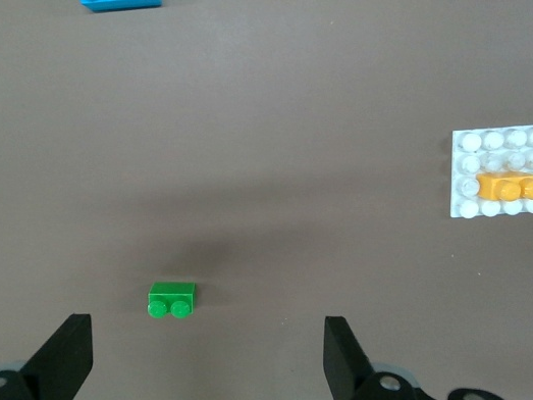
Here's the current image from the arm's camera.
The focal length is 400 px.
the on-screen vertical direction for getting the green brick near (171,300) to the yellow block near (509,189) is up
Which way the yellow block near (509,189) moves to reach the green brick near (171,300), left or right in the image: left.
